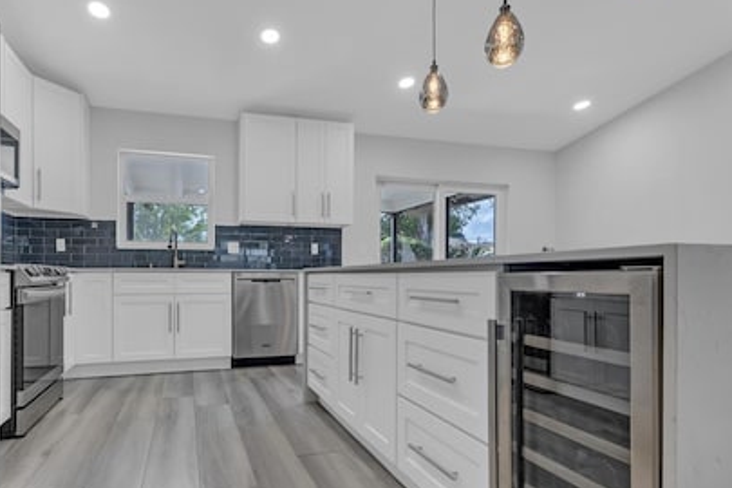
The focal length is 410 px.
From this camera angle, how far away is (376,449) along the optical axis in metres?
1.71

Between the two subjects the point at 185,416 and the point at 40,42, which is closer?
the point at 185,416

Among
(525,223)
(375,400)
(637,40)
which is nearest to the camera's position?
(375,400)

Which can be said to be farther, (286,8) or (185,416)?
(286,8)

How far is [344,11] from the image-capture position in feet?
9.73

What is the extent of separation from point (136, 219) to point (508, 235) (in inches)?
175

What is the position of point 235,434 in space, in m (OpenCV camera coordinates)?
(-0.70, 1.01, 1.98)

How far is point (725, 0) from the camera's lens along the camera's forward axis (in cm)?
371

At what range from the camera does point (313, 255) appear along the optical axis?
4420 millimetres

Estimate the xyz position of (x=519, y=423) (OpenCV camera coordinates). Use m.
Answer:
(0.37, 0.47, 1.09)

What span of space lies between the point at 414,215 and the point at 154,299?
3231 millimetres

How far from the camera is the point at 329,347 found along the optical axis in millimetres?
2258

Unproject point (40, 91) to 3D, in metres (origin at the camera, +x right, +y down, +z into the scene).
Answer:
(-2.62, -1.22, 2.94)

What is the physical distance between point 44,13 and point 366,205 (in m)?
3.32

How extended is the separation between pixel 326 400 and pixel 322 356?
25 cm

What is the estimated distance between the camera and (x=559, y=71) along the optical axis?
167 inches

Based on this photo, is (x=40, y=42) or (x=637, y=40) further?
(x=637, y=40)

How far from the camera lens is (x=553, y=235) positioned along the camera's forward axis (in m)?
5.91

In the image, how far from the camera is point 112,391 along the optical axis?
8.66 ft

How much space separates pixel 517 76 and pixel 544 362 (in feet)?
12.1

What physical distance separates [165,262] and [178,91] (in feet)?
5.25

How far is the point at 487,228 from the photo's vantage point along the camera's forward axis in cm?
560

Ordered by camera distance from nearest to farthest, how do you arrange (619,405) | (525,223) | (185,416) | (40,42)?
(619,405) → (185,416) → (40,42) → (525,223)
